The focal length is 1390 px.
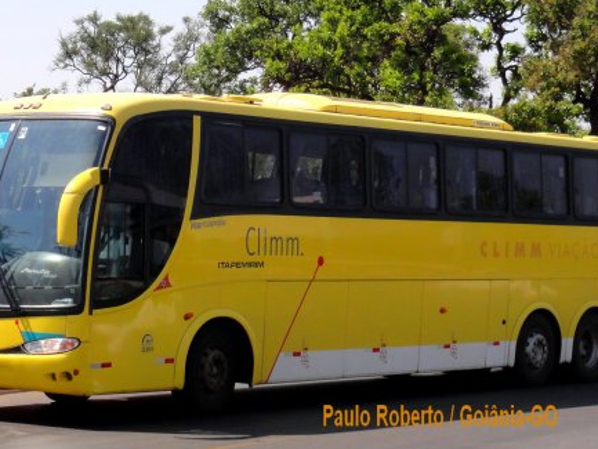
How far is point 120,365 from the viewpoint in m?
13.9

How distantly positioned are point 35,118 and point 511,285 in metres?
7.67

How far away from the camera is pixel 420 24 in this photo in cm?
3645

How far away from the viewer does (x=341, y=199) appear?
16611 millimetres

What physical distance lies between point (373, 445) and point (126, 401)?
465 cm

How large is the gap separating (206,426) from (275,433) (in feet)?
2.61

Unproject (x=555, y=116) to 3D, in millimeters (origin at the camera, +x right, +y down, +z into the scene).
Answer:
(6403, -2685, 34580)

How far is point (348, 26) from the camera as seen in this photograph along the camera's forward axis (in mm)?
37631

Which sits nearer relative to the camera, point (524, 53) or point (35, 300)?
point (35, 300)

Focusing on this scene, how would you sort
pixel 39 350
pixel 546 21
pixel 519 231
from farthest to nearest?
pixel 546 21, pixel 519 231, pixel 39 350

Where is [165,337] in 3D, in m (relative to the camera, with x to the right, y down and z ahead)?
(-1.39, 1.17, 14.37)

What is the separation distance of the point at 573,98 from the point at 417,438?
22637mm

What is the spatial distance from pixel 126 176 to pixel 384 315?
14.8 ft

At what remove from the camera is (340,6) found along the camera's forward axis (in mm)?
38694

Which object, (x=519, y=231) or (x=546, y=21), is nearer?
(x=519, y=231)

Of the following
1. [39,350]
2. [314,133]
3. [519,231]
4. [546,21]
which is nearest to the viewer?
[39,350]

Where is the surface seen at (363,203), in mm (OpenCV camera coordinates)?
(791, -253, 16908)

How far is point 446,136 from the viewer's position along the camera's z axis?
60.1 feet

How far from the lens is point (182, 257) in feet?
47.9

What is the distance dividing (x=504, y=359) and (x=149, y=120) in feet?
23.3

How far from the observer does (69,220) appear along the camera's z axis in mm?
12721

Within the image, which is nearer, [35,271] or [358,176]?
[35,271]

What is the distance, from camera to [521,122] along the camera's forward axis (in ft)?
115
